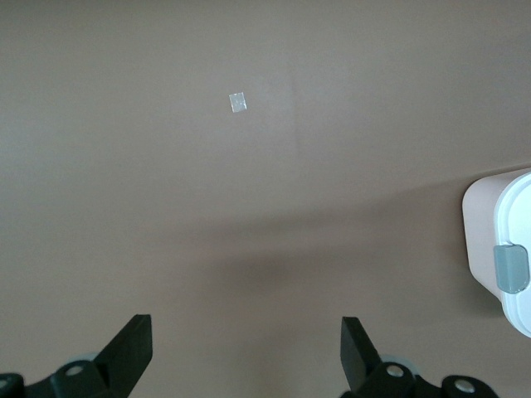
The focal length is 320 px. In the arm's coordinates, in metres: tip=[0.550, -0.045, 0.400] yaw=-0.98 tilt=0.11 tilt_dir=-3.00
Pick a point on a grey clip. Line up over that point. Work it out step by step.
Grey clip: at (511, 261)
Going straight down, the gripper lands at: (273, 194)
Gap right in the picture ~ 0.311 m
Gap up in the picture ~ -0.066 m
Picture right, in the arm's axes = (cos(yaw), sin(yaw)) = (cos(-0.98), sin(-0.98)) = (0.557, -0.830)
Picture up, in the arm's axes = (-sin(yaw), cos(yaw)) = (0.830, 0.557)
Move = gap right * picture right + gap up * picture up = 0.311 * (0.557, -0.830) + (-0.066) * (0.830, 0.557) = (0.118, -0.295) m
New position = tip + move = (0.550, -0.045) + (0.118, -0.295) = (0.668, -0.340) m
Distance to move = sqrt(0.118**2 + (-0.295)**2) = 0.318 m
Lined up to begin with (within 0.02 m)? 0.318 >= 0.02, so no
